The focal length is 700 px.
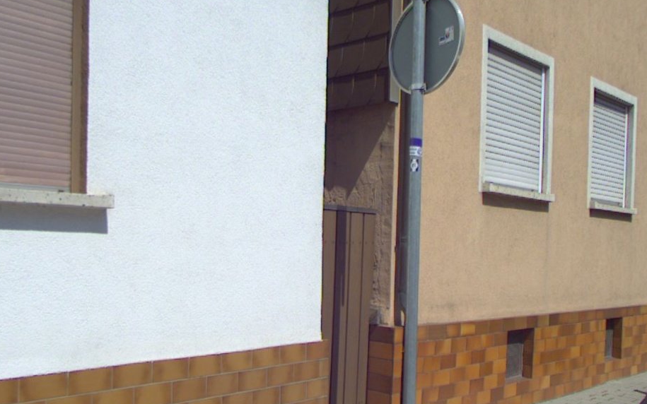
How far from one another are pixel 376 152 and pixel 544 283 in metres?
2.78

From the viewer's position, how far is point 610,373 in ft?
27.5

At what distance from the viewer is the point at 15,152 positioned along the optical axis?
10.4ft

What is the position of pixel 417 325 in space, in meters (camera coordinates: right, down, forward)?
(0.69, 0.89, 5.24)

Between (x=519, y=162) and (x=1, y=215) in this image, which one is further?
(x=519, y=162)

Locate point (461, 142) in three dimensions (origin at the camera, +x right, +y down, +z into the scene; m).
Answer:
(1.14, -0.47, 6.08)

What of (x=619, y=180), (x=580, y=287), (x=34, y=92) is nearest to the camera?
(x=34, y=92)

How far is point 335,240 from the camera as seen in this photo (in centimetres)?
501

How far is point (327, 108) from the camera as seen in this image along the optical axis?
5.86 m

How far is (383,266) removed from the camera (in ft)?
17.8

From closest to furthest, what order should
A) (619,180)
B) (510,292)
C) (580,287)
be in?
(510,292), (580,287), (619,180)

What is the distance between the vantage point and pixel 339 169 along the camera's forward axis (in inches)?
227

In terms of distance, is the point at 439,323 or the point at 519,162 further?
the point at 519,162

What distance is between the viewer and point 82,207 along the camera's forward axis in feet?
10.9

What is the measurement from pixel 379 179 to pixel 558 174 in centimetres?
283

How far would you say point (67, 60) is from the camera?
11.2 feet

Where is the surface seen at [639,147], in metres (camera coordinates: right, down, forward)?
(3.93, -0.63, 9.27)

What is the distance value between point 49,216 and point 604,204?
6.77 m

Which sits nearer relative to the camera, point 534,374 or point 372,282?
point 372,282

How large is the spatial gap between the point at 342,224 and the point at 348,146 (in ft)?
2.77

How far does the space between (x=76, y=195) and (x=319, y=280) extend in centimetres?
192

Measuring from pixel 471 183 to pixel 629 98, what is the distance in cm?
401

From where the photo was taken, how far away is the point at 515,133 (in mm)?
6950
